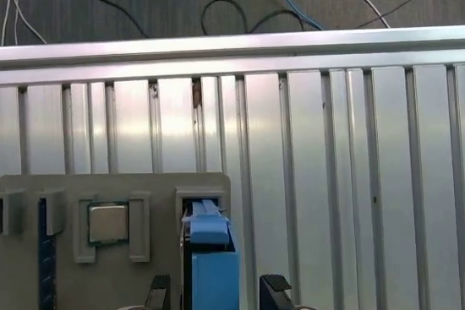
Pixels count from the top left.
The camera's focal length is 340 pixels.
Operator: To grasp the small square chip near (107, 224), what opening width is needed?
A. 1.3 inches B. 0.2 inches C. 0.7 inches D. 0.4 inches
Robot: A
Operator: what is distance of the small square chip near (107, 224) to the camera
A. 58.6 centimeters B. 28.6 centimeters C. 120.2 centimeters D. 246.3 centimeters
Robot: B
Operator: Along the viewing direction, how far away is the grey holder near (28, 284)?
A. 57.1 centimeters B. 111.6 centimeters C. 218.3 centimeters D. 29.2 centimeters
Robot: D
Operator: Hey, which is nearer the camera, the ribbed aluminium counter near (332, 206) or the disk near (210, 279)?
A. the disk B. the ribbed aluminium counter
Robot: A
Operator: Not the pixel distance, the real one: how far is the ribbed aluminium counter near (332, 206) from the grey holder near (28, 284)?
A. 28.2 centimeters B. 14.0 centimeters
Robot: A
